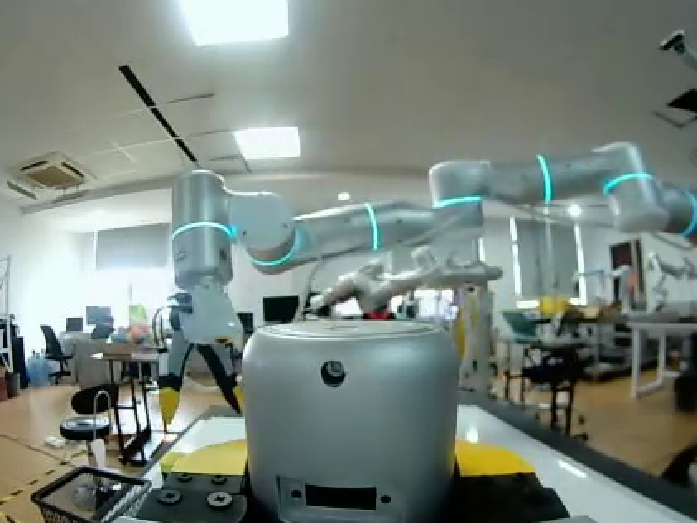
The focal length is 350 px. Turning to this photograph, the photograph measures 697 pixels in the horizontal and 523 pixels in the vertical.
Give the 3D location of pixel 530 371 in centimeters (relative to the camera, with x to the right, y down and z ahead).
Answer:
(139.1, 82.0, 232.5)

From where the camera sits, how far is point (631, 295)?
158.77 inches

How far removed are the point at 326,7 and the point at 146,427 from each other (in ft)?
10.230

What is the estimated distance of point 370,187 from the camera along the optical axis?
4.497 meters

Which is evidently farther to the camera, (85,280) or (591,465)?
(85,280)

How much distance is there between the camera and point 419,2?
1573mm

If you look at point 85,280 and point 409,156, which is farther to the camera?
point 85,280

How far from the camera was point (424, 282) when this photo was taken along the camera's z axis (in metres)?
1.694

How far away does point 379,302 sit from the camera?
1.771 metres

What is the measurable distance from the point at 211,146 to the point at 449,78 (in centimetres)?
233.9

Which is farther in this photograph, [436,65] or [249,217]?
[436,65]

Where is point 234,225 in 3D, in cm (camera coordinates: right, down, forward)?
(-18.6, -6.0, 55.1)

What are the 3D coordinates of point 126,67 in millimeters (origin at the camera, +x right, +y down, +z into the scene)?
(-1517, -1373, 1779)

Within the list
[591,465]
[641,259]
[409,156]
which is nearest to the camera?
[591,465]

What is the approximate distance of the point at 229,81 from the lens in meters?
2.260

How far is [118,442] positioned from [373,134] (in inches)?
136.20

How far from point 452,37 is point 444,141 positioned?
157.1 cm

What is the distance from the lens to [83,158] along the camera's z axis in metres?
2.836

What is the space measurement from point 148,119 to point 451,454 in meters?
3.301

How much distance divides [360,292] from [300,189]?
9.537ft

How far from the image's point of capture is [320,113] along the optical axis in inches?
112.55

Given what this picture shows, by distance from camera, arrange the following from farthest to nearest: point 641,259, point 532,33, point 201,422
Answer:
point 641,259
point 532,33
point 201,422

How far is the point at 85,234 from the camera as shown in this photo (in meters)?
4.665
